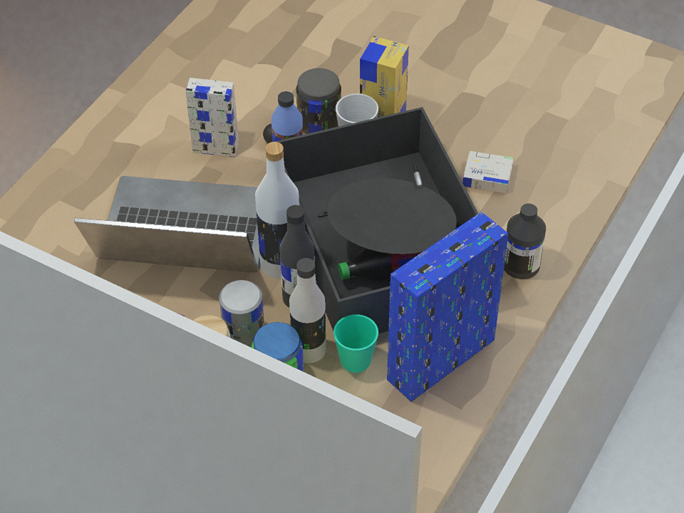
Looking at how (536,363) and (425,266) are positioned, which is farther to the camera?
(536,363)

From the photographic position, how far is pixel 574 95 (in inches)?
114.35

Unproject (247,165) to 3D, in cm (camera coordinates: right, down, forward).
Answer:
(-18.5, -17.8, 278.0)

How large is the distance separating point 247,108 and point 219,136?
151mm

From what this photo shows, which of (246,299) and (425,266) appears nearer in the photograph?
(425,266)

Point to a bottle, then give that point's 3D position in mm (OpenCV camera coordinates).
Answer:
(524, 243), at (323, -23, 2516)

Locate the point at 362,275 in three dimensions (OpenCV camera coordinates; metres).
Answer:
(0.036, 0.034, 2.552)

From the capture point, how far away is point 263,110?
2.879 m

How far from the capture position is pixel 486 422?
239.3 cm

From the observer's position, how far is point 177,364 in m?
2.123

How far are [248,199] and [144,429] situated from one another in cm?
55.9

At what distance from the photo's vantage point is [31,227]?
2678 mm

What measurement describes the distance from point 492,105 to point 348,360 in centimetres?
73.0

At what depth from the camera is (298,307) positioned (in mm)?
2365

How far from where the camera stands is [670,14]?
404.7 centimetres

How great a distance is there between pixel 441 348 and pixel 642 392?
995 mm

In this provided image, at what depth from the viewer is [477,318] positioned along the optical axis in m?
2.398
